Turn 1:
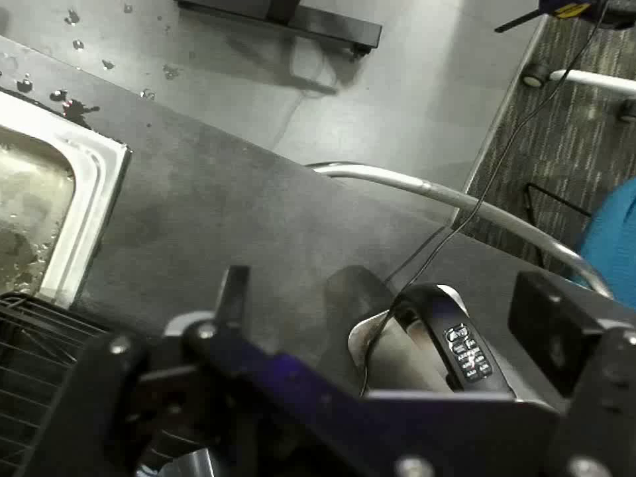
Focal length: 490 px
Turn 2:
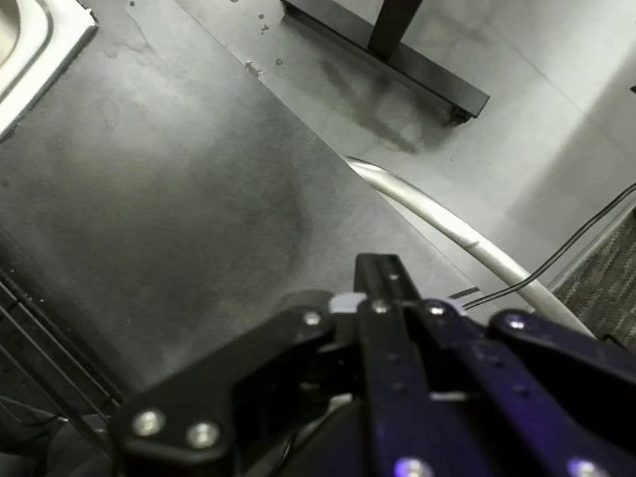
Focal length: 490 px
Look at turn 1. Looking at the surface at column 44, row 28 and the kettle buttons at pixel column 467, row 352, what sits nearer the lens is the kettle buttons at pixel column 467, row 352.
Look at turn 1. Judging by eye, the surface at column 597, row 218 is 129.9 centimetres from the camera.
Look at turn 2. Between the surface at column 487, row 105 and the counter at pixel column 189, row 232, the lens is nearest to the counter at pixel column 189, row 232.
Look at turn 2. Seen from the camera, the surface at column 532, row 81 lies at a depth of 134.1 centimetres.
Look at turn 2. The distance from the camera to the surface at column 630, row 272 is 139.1 centimetres.
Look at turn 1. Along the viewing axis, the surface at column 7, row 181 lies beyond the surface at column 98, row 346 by 48.5 centimetres.
